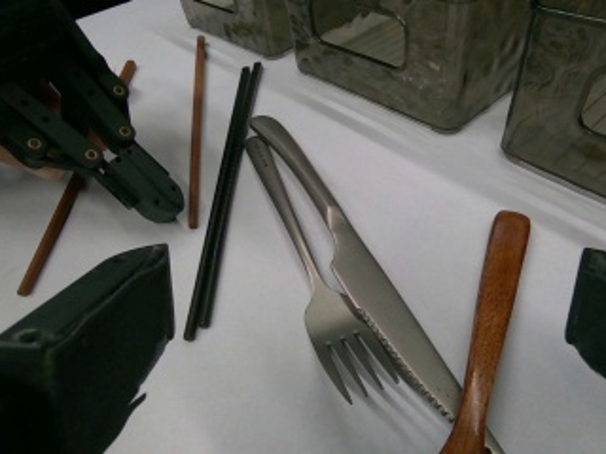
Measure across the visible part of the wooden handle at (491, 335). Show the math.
True size ≈ 1.2 cm
Opposite edges: (472, 331), (505, 338)
Size in pixels = √((505 - 472)² + (338 - 331)²) = 34 px
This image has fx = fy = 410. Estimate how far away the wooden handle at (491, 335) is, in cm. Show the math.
Distance from the camera = focal length × true size / size in pixels = 410 × 1.2 / 34 = 14.5 cm
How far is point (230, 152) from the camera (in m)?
0.257
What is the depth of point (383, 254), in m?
0.193
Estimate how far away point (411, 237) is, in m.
0.197
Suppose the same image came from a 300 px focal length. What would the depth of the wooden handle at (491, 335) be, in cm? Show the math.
Distance from the camera = focal length × true size / size in pixels = 300 × 1.2 / 34 = 10.6 cm
